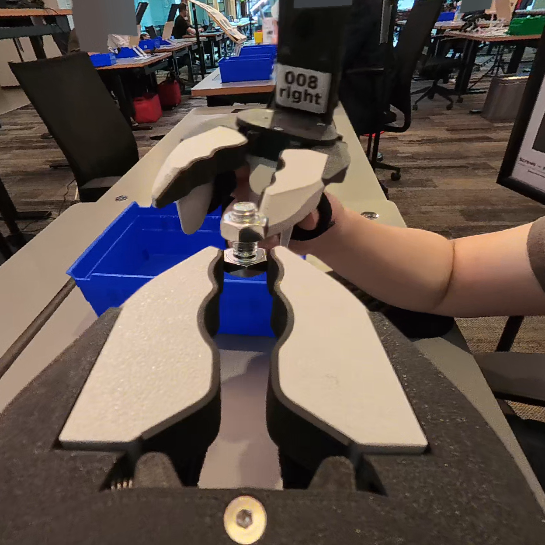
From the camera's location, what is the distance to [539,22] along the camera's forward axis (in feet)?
11.74

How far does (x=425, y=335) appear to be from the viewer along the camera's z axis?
0.46 m

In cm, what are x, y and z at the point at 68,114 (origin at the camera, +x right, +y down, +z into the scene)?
(-76.8, -59.0, 126.3)

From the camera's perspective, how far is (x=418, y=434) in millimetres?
67

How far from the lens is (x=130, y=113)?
4.26 metres

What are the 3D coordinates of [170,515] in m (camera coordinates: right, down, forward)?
(-0.015, 0.034, 0.049)

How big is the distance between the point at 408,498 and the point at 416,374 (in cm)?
2.8

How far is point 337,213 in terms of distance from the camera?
1.094ft

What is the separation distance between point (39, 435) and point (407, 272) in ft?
1.28

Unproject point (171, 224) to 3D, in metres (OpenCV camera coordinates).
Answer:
(-0.177, -0.083, 0.599)

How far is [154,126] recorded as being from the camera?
14.143ft

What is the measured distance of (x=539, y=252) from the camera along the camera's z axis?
1.178 ft

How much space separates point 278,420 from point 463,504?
0.03 metres

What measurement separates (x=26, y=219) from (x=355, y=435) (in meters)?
2.87

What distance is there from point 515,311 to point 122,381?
17.15 inches

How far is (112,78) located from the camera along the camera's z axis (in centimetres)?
388.1

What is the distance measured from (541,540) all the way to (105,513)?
63 mm

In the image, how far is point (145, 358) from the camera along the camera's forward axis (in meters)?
0.08
